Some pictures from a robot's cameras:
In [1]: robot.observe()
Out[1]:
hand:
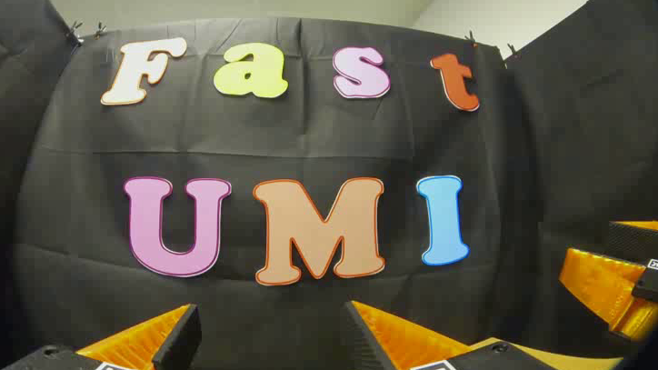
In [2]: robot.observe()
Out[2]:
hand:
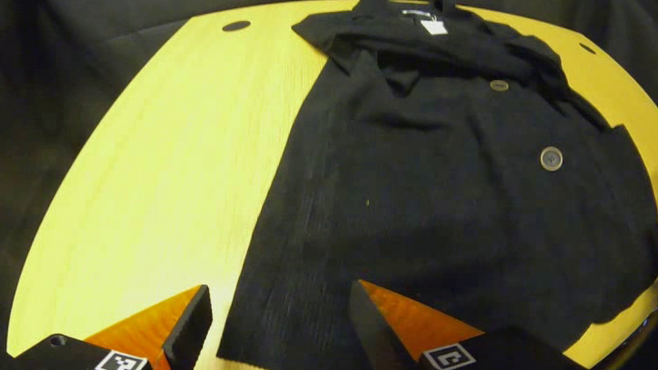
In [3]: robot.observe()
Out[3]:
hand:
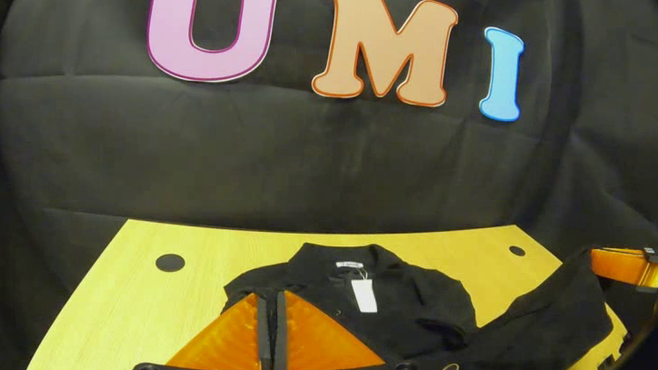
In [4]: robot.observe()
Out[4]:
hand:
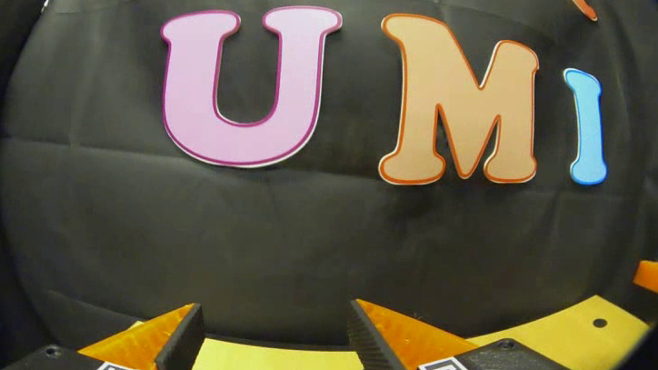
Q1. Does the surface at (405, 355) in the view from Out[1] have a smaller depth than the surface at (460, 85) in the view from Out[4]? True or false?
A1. True.

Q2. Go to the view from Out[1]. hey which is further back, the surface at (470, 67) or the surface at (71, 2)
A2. The surface at (71, 2).

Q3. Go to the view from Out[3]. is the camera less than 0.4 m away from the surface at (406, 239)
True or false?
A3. False.

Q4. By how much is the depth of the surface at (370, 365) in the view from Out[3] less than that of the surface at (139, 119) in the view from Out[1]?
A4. 0.643 m.

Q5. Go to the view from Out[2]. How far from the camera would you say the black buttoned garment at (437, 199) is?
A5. Roughly 0.180 m.

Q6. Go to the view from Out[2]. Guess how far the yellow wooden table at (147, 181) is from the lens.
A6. Roughly 0.204 m.

